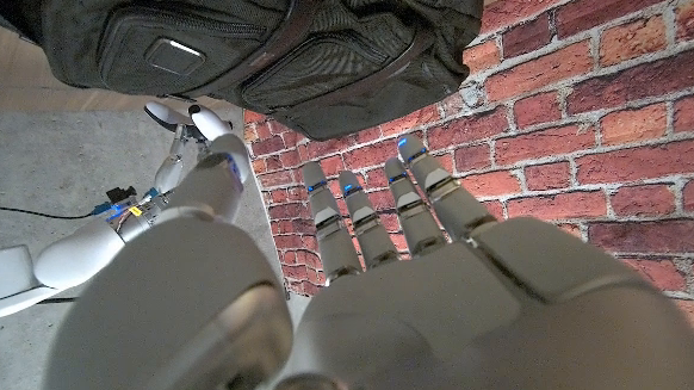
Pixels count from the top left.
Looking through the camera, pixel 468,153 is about 68 cm away.
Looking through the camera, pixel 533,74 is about 57 cm away.
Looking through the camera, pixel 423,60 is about 31 cm away.
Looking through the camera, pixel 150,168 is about 94 cm away.
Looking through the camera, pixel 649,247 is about 51 cm away.
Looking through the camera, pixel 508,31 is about 57 cm away.
